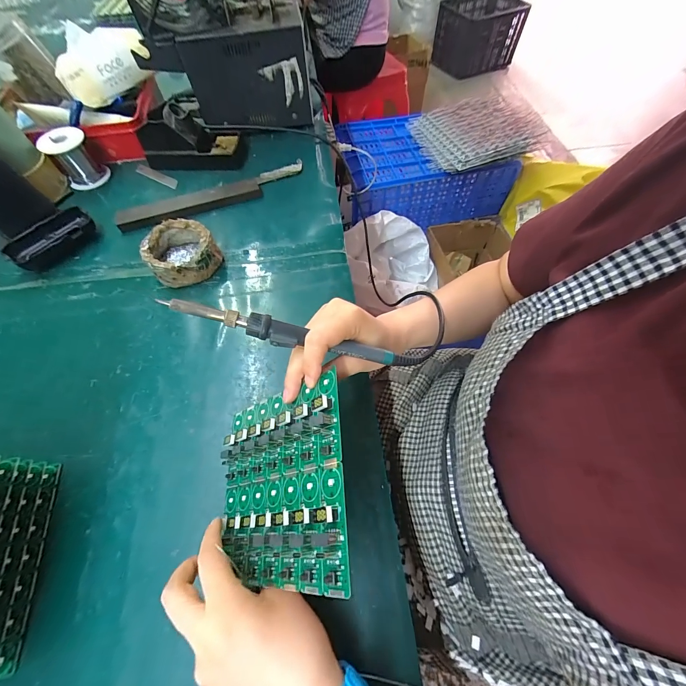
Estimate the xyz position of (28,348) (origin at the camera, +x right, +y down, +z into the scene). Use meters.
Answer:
(-0.366, 0.007, 0.358)

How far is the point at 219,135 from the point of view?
0.519 meters

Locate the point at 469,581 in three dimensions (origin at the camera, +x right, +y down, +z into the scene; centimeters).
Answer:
(11.4, 21.6, 27.8)

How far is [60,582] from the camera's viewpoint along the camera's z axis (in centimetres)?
25.7

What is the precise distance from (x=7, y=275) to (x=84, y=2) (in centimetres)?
118.4

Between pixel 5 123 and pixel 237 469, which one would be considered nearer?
pixel 237 469

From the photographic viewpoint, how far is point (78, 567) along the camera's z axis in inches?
10.29

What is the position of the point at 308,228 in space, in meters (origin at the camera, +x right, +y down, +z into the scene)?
(-0.050, -0.165, 0.444)

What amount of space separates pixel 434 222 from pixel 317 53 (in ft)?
2.127

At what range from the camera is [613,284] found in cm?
18.7

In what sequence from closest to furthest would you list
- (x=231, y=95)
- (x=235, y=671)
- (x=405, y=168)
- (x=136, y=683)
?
(x=235, y=671)
(x=136, y=683)
(x=231, y=95)
(x=405, y=168)

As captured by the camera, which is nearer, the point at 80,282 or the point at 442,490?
the point at 442,490

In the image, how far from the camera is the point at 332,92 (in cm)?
114.4

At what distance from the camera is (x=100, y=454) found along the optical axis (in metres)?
0.303

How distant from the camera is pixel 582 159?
1.737 m

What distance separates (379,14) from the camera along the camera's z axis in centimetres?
100.2

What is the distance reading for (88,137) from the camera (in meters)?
0.488

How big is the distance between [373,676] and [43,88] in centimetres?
86.5

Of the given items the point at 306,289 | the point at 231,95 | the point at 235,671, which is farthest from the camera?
the point at 231,95

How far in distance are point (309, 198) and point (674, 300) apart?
1.470 ft

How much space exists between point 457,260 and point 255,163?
894 millimetres

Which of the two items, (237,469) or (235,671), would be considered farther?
(237,469)

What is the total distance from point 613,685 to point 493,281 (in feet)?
1.077
